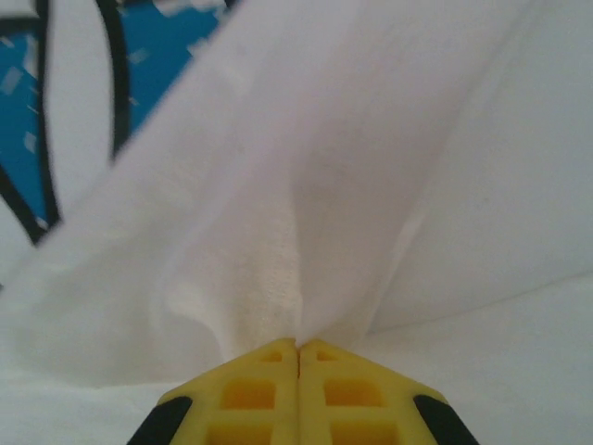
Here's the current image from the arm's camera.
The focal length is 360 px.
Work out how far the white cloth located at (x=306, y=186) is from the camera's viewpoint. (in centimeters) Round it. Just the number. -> 10
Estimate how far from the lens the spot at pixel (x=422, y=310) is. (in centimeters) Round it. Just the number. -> 11
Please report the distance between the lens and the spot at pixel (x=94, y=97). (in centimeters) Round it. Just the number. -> 11
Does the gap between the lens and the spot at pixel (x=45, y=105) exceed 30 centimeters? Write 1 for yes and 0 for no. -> 0
